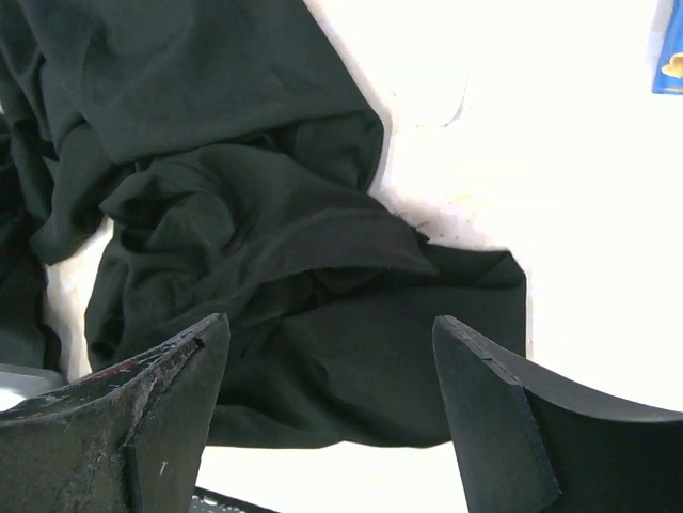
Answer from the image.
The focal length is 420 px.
Input: checking depth order, the point at column 29, row 76 or the point at column 660, row 453 nearer the camera?
Output: point at column 660, row 453
Input: Which is the more distant of the point at column 253, row 429 and the point at column 582, row 274?
Output: point at column 253, row 429
Input: Find the depth of the point at column 101, row 53. [centimetres] Number only.
Output: 31.9
Input: what's the real distance the point at column 101, row 53 to the point at column 582, row 274
[centimetres] Number only.
Output: 37.5
Input: What's the distance from my viewpoint to the point at column 556, row 148 (centimetres)? Number only.
Output: 25.1
